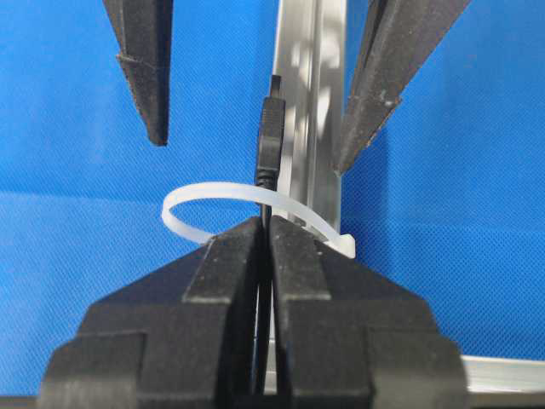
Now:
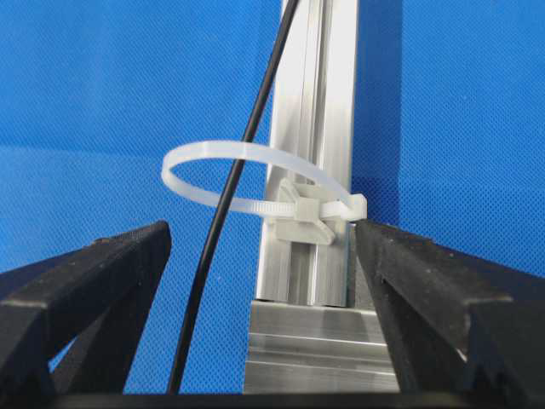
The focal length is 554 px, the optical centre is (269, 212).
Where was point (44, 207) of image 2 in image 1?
[46, 250]
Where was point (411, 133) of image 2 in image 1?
[398, 179]
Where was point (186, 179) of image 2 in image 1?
[186, 220]
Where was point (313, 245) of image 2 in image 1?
hidden
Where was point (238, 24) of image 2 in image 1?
[234, 79]
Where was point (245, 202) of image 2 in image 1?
hidden
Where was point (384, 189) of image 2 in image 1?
[373, 232]
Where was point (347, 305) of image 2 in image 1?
hidden
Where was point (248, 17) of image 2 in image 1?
[243, 72]
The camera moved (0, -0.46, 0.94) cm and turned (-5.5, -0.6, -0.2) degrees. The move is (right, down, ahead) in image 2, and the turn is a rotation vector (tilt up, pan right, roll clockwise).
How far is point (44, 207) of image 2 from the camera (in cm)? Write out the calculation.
Match in image 1: (46, 250)
Lens distortion: small
With the camera's turn undone = (46, 250) rotated by (5.5, 0.6, 0.2) degrees = (53, 196)
Parallax in y = 196 − 207 = -11 px
Pixels from centre = 196 − 212 = -16 px
Depth = (focal length × move down − pixels from centre × move ahead) / parallax = (554 × (-0.46) − (-16) × 0.94) / (-11) = (-254.84 − (-15.04)) / (-11) = -239.8 / (-11) = 21.8 cm
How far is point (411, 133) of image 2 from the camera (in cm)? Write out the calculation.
Match in image 1: (398, 179)
Lens distortion: small
With the camera's turn undone = (398, 179) rotated by (5.5, 0.6, 0.2) degrees = (406, 125)
Parallax in y = 125 − 133 = -8 px, too small to triangulate
Depth ≈ 22.6 cm
